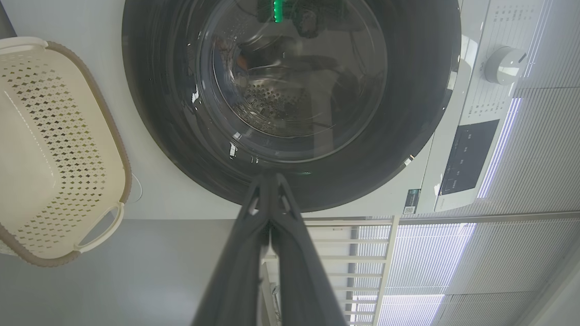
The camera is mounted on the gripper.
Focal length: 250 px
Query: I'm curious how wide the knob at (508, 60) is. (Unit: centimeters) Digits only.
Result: 5
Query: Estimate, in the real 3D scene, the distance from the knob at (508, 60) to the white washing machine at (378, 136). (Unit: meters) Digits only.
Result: 0.22
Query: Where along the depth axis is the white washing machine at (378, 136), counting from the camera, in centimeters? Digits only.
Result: 42
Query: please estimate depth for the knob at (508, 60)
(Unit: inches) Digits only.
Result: 14
